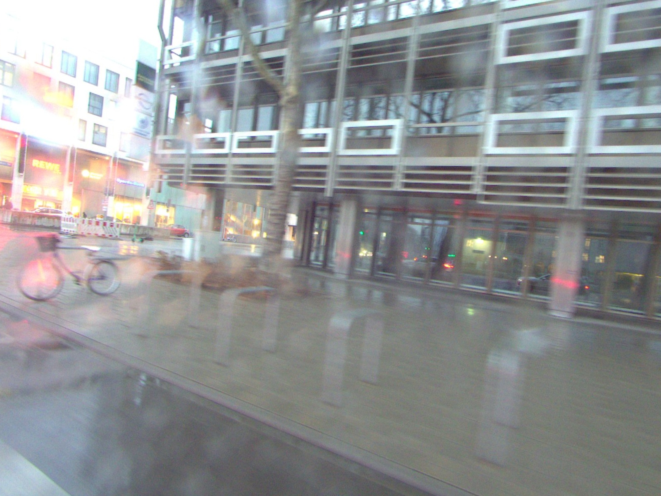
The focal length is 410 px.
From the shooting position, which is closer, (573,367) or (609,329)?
(573,367)

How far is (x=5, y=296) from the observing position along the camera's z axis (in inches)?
271

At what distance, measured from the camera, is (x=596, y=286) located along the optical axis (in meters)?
17.8

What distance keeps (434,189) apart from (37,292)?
33.4 ft

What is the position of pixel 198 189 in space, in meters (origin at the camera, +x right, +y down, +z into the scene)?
(-6.67, -2.80, 20.79)

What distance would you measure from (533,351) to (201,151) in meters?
15.2

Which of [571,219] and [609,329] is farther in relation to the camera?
[571,219]

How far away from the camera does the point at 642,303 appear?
15.7 m

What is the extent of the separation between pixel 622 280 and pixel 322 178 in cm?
1365

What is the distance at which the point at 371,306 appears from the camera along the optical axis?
10.0 m

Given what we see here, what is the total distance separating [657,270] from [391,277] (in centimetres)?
922

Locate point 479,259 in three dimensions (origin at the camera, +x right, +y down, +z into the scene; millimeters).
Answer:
(11997, 870, 32549)

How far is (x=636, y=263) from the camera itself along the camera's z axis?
16967 millimetres

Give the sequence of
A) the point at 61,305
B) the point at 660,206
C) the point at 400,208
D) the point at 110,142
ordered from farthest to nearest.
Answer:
the point at 110,142 > the point at 400,208 > the point at 660,206 > the point at 61,305

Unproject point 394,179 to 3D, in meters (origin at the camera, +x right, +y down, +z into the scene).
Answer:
(2.07, -2.12, 13.10)

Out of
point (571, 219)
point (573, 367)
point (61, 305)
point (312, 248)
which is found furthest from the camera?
point (312, 248)

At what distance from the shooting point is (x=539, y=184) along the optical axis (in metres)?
10.9

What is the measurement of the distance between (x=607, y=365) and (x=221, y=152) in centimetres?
1509

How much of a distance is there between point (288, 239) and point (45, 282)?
5140mm

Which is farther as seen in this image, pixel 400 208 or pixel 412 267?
pixel 412 267

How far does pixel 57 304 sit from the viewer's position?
22.7 ft

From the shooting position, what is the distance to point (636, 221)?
13.2m

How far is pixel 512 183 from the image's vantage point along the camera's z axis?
11255mm
